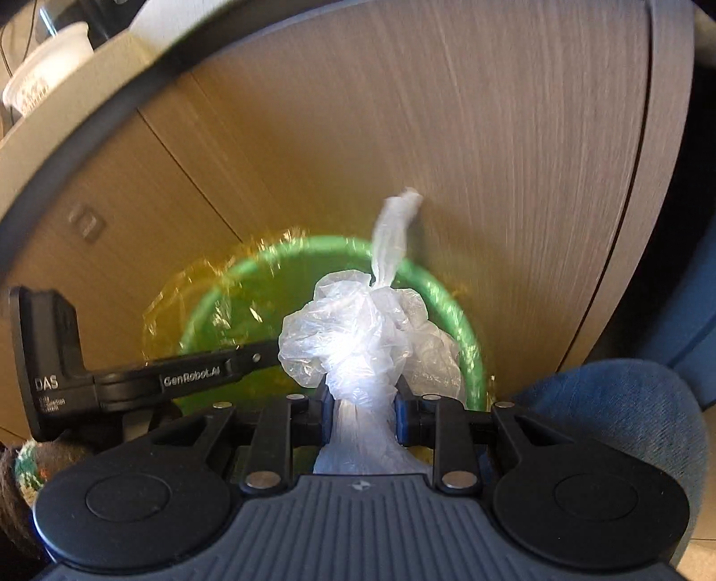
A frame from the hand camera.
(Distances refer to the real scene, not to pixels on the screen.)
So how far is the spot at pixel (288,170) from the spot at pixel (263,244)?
roughly 3.6 inches

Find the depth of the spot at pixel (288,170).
roughly 12.3 inches

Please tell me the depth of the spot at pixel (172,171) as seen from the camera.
roughly 12.2 inches

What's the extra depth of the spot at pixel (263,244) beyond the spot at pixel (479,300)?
roughly 1.9 inches

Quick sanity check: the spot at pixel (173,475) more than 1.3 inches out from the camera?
yes

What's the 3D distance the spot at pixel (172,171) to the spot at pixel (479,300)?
roughly 14.0 inches

